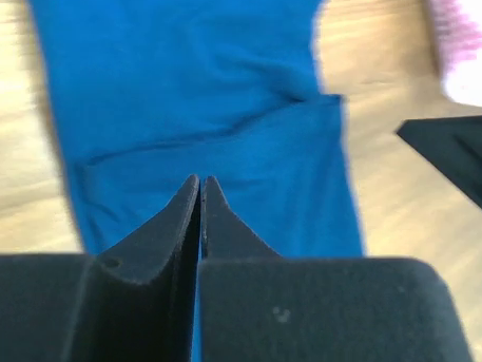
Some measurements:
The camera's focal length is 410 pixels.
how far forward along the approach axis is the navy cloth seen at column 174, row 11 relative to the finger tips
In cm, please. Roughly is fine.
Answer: 18 centimeters
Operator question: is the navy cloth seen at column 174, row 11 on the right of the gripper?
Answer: No
